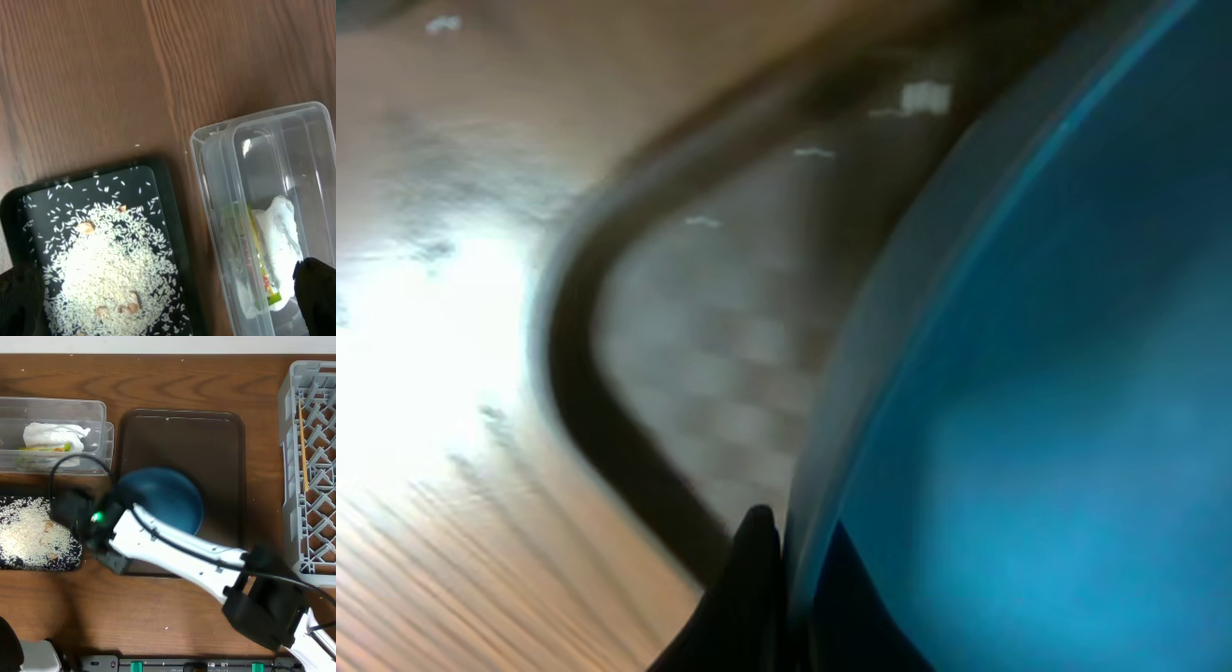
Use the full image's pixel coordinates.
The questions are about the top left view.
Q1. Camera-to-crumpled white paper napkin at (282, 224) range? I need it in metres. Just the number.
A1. 0.417

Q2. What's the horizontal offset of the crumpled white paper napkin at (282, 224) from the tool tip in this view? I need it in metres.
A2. right: 0.159

